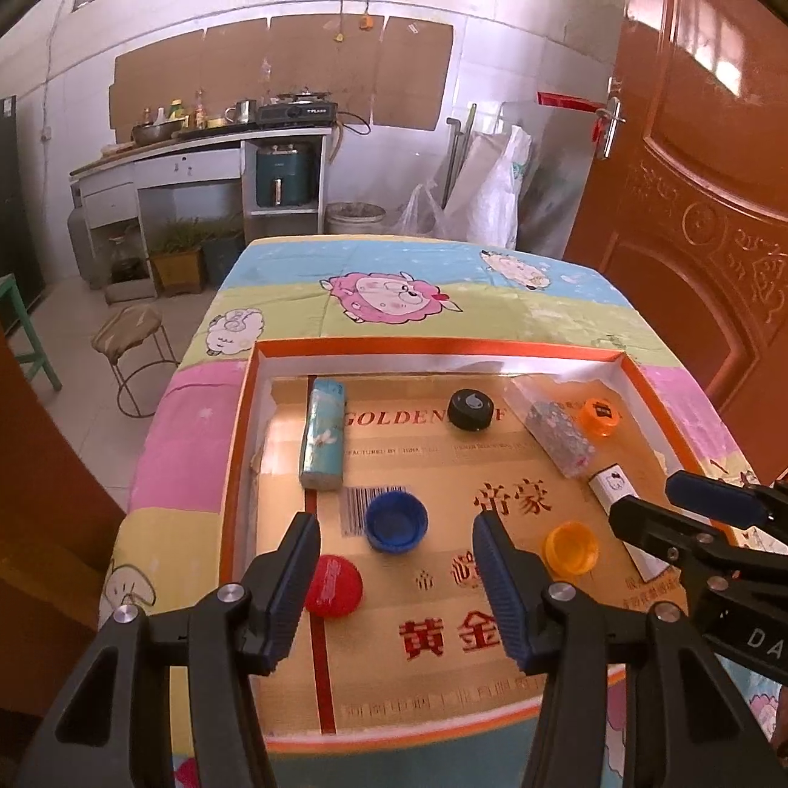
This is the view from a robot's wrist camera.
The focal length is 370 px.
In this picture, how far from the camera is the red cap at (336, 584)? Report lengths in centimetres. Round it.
about 15 cm
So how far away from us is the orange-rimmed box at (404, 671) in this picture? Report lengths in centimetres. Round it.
about 14 cm
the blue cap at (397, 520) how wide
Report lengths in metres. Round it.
about 0.03 m
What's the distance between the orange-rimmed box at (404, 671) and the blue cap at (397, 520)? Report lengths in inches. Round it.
about 3 in
